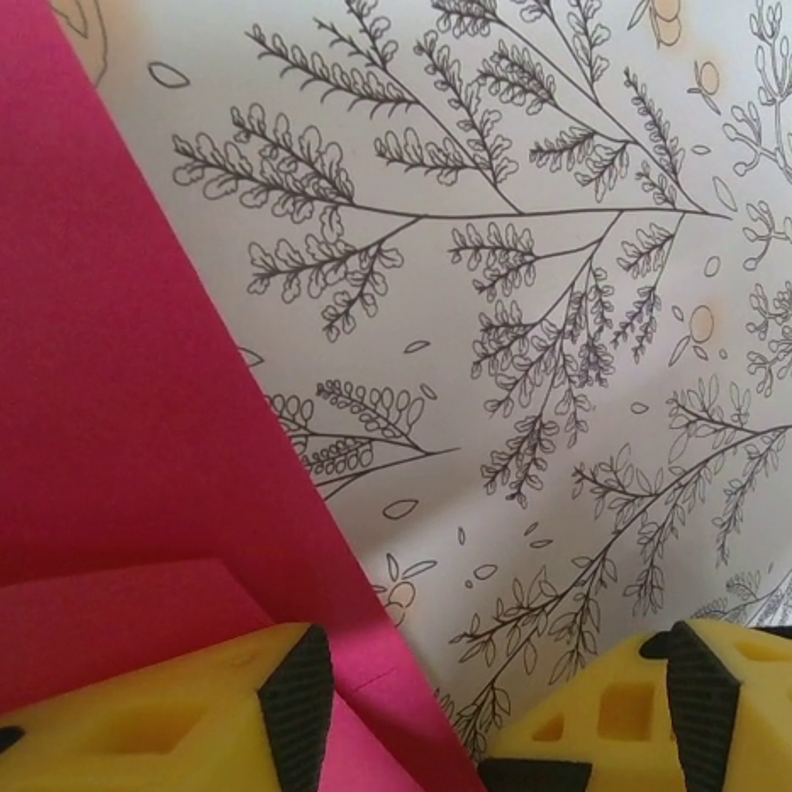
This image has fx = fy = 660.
**Question:** Aligning with the paper at x=92, y=373. Lateral correction? Vertical correction, in m? No need to be exact.
**Answer:** Left: 0.04 meters, up: 0.04 meters

**Question:** What depth would a depth sensor at the camera report for the paper at x=92, y=373, in m? No need to be exact.
**Answer:** 0.07 meters

